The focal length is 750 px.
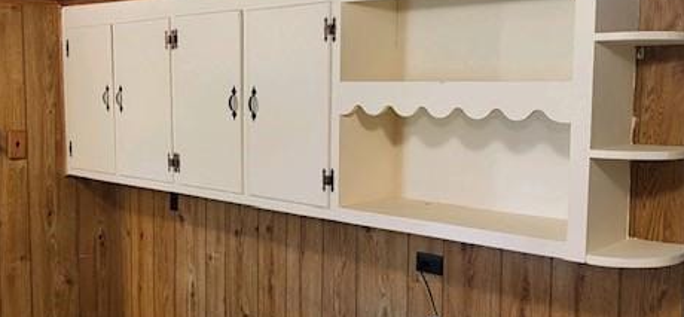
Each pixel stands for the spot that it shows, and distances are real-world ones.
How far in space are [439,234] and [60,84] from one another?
230 centimetres

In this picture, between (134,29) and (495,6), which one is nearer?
(495,6)

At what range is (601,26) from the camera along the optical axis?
1882 millimetres

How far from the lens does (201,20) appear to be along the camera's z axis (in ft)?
9.70

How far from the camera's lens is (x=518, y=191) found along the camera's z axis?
2.35 m

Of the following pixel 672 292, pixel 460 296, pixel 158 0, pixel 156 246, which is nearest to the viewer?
pixel 672 292

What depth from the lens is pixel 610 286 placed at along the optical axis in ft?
7.16

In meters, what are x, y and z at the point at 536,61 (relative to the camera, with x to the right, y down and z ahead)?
(0.58, -0.29, 2.25)

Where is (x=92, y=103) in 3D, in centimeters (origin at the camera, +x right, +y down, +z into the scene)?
(-117, -26, 355)

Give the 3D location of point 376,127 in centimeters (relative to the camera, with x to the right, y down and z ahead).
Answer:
(12, -11, 262)

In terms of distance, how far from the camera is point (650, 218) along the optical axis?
2.10m

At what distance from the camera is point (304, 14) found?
2.57 meters

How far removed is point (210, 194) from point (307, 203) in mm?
553

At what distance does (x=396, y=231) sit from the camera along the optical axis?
8.15 feet

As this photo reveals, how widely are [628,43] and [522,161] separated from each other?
0.51 m

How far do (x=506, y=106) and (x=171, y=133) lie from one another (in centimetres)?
159

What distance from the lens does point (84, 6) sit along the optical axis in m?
3.53

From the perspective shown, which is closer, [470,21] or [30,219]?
[470,21]

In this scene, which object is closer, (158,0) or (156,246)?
(158,0)

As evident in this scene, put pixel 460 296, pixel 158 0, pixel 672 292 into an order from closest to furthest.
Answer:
pixel 672 292
pixel 460 296
pixel 158 0

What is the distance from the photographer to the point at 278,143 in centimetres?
270

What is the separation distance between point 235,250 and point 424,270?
102 centimetres

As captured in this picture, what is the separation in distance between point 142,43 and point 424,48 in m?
1.34
